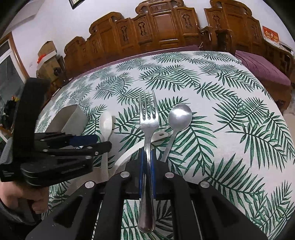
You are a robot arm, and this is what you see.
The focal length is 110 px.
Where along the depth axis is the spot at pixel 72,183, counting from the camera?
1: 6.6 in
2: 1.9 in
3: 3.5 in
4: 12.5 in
1: 6.6 in
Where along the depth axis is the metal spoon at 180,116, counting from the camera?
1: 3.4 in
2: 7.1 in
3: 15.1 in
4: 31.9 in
2: 7.1 in
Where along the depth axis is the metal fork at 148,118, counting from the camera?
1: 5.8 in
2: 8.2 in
1: 5.8 in
